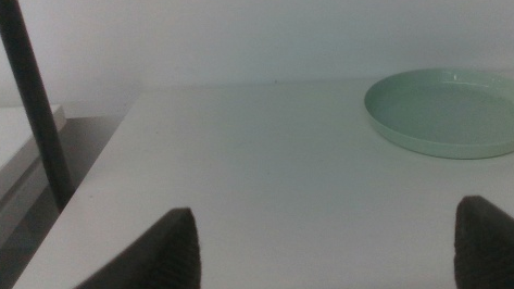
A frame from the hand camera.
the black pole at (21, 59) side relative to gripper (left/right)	left
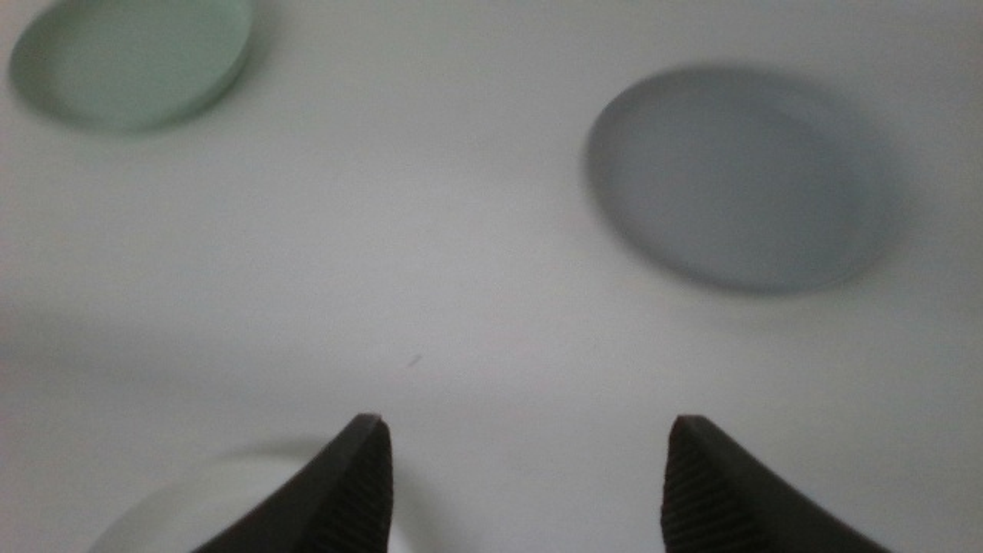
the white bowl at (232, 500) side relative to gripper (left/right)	left
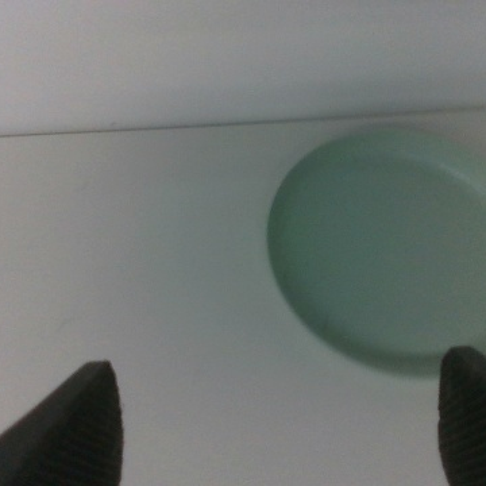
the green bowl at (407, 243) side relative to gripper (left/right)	right
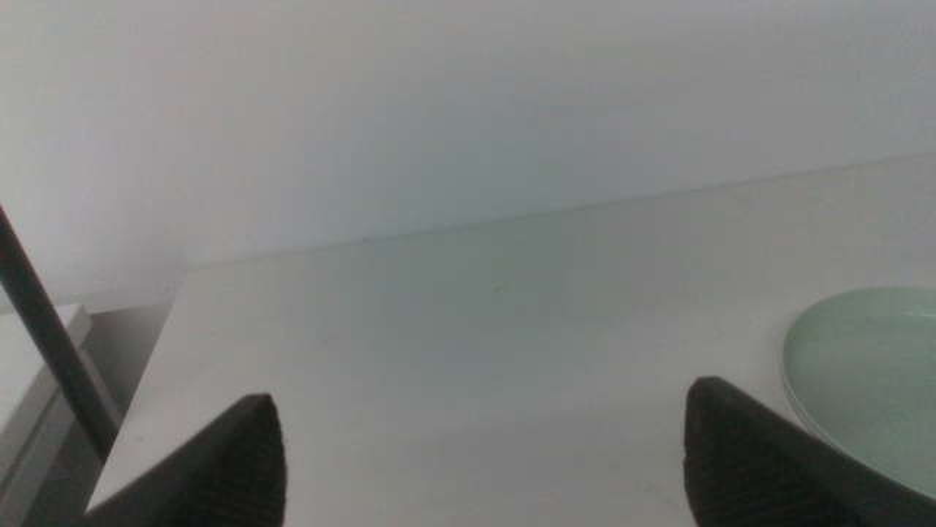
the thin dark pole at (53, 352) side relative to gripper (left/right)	left
